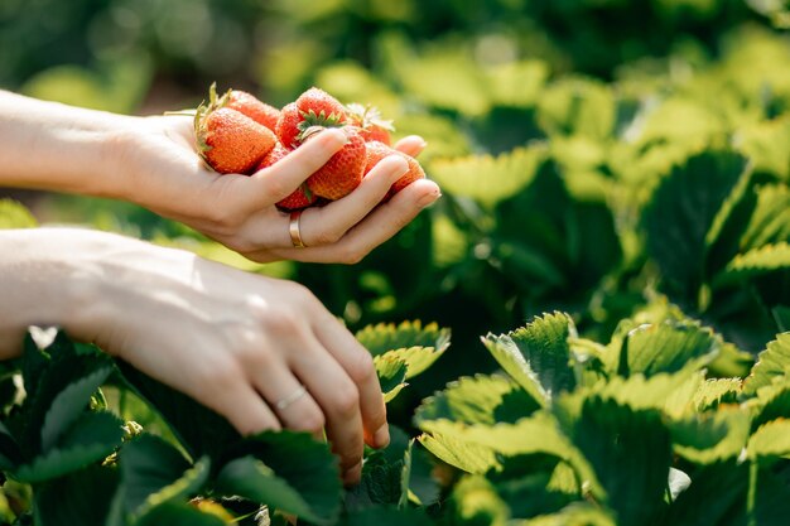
the strawberry at <230, 136> span across: 0.037 m
